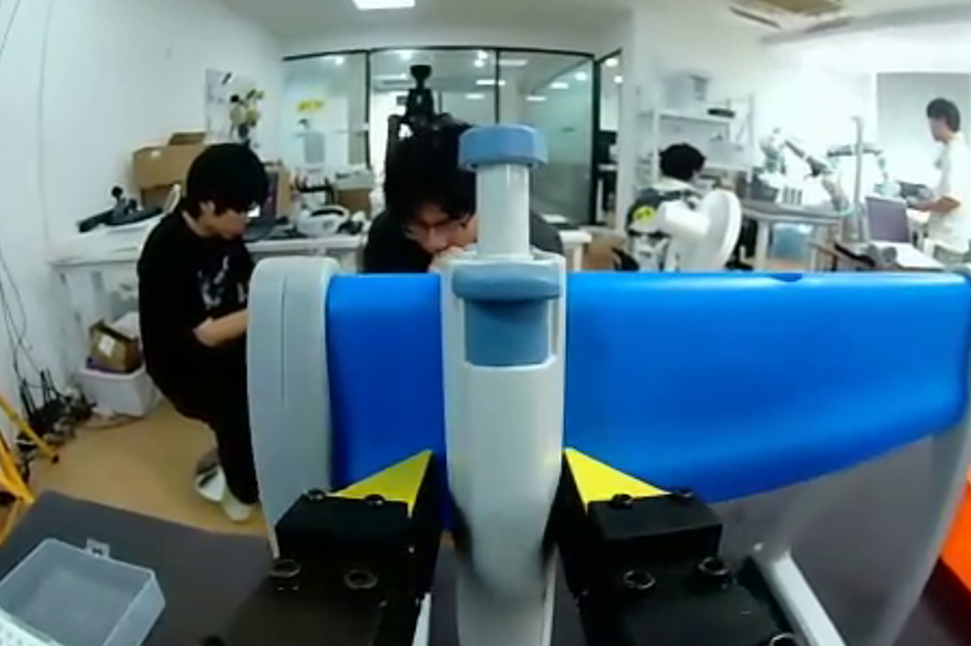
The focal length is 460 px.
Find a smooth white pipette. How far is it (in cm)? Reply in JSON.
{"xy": [503, 432], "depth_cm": 8.2}
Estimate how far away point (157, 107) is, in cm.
247.2
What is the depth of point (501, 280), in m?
0.08
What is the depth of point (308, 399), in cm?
10.2
